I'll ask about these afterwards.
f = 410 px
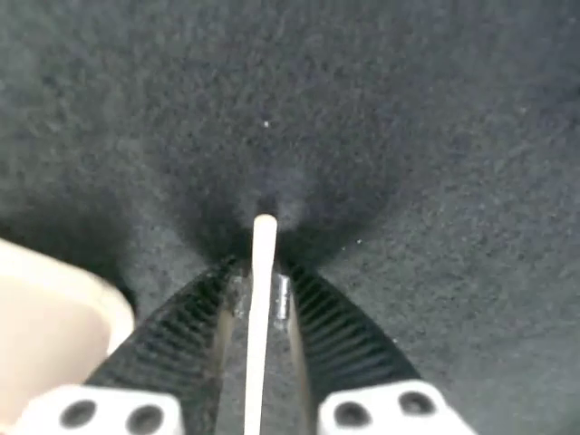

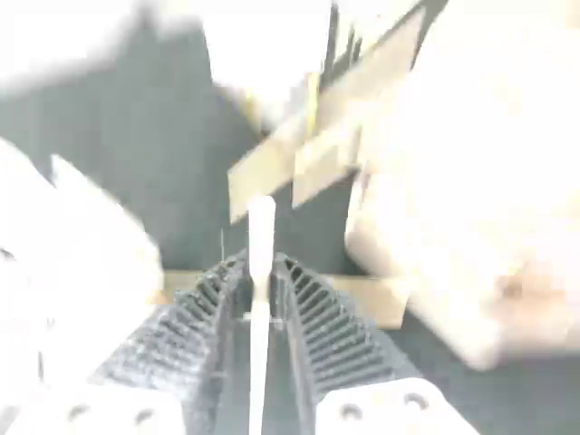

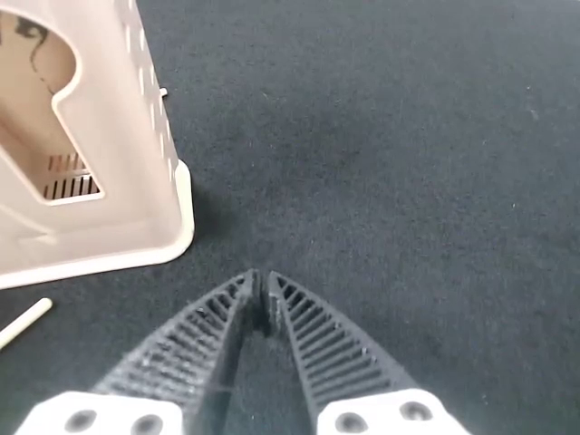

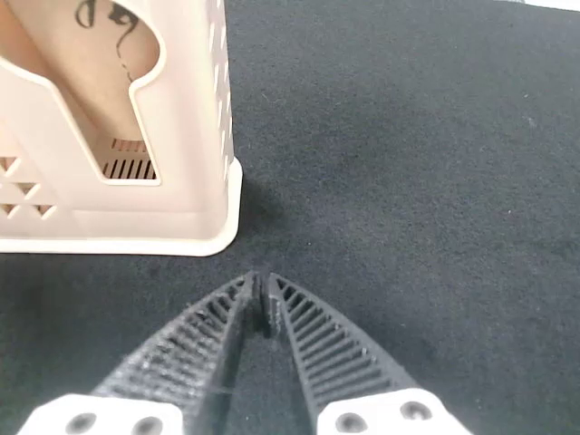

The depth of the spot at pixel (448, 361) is 18.4cm.
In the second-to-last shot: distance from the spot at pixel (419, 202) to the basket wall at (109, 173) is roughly 15.9cm
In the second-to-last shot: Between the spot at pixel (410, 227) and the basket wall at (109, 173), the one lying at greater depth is the spot at pixel (410, 227).
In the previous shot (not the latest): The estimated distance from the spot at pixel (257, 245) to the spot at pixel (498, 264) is 12.3cm.
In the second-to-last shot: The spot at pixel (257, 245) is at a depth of 21.4cm.
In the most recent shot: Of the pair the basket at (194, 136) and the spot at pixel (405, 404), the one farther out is the basket at (194, 136).
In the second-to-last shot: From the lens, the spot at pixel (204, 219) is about 22.3cm away.
